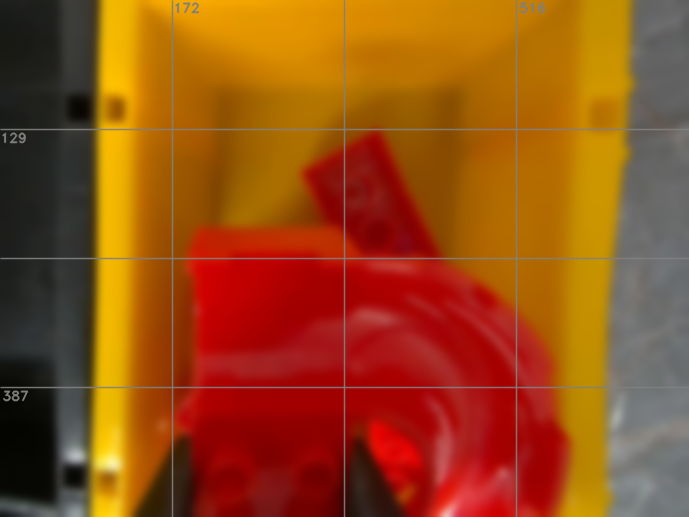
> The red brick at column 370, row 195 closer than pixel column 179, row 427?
nope
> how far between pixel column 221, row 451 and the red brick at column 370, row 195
That's roughly 0.097 metres.
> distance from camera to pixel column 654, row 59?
0.173 metres.
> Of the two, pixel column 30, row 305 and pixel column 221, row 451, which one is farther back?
Pixel column 30, row 305 sits farther back.
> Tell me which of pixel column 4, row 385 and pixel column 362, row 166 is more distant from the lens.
That would be pixel column 4, row 385.
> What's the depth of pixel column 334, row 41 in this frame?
Looks like 0.116 metres.
